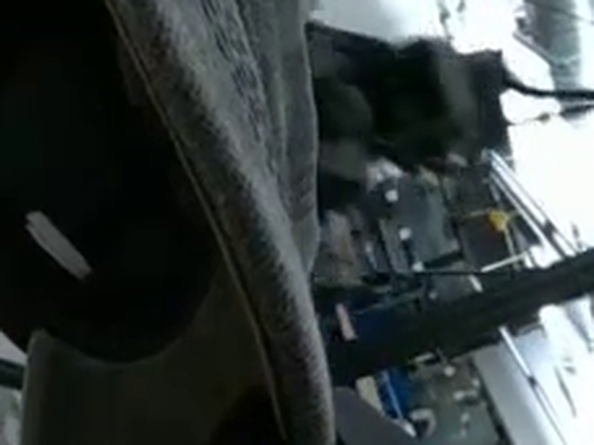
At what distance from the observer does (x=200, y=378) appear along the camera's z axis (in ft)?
0.37

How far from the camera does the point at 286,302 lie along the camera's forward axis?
0.09 m

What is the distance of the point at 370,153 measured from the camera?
457mm

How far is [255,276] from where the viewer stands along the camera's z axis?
87 millimetres

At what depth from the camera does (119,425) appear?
0.12 m

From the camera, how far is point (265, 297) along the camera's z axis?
0.288ft

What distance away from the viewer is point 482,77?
1.653 ft

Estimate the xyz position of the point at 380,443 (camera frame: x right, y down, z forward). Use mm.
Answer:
(9, 23, 88)

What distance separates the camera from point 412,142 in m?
0.46

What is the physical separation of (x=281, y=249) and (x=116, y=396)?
0.05 meters

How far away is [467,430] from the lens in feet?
17.85

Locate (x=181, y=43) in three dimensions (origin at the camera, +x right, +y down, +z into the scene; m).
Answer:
(-0.012, -0.018, 0.084)

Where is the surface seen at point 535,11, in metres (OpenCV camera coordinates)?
(1.308, -1.166, 4.923)
